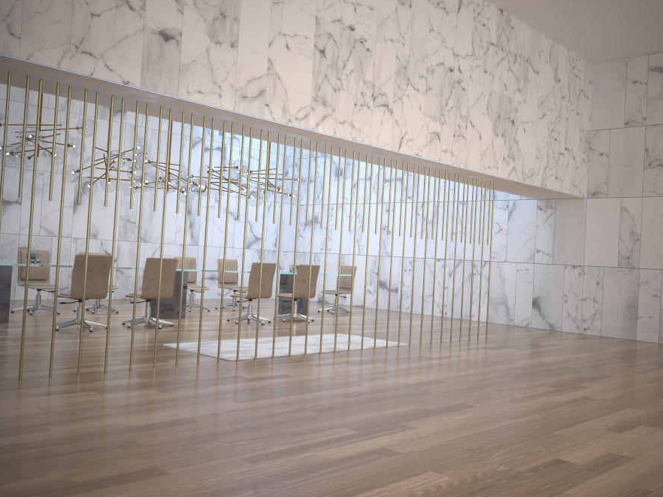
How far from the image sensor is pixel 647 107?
37.6 feet

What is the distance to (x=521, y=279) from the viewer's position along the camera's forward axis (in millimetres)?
13030

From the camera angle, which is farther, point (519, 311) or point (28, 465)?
point (519, 311)

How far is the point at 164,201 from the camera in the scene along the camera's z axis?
249 inches

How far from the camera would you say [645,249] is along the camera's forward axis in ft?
37.3

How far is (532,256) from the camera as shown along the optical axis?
12885mm

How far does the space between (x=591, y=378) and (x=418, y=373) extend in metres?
1.91

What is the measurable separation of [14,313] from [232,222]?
6.65 metres

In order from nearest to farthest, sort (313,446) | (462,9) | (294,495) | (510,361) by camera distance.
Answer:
(294,495)
(313,446)
(510,361)
(462,9)

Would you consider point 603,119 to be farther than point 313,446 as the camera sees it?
Yes

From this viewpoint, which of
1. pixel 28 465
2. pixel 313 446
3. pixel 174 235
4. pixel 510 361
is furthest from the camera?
pixel 174 235

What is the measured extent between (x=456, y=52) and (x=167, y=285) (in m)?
5.23

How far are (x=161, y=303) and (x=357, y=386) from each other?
5.82 metres

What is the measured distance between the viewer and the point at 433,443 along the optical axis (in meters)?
4.15

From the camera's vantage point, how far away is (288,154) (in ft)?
57.6

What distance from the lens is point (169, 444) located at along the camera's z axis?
3.87m

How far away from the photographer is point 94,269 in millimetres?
8842

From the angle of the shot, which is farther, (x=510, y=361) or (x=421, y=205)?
(x=421, y=205)

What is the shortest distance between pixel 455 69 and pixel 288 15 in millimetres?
3053

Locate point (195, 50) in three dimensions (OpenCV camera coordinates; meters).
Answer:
(-1.26, -1.83, 6.19)

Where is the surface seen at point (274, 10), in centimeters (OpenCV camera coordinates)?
(-58, -244, 684)

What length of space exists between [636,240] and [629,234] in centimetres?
16

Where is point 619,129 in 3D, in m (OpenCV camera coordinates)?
(5.16, -2.13, 11.80)
